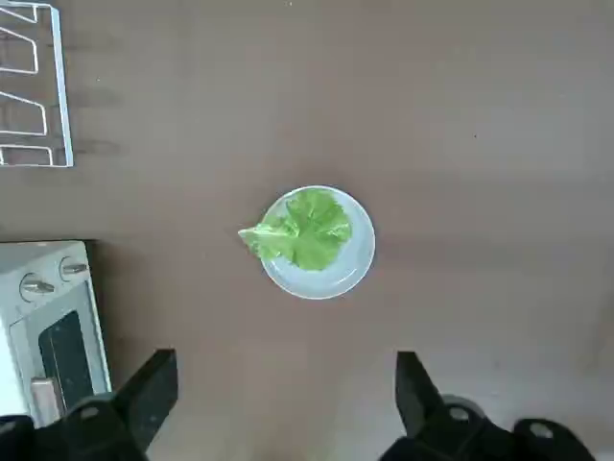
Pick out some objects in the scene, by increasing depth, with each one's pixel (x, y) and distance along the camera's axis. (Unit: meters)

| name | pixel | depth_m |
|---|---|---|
| white toaster oven | [53, 355] | 0.505 |
| white wire rack | [46, 142] | 0.581 |
| green lettuce leaf | [314, 229] | 0.597 |
| white plate | [355, 257] | 0.608 |

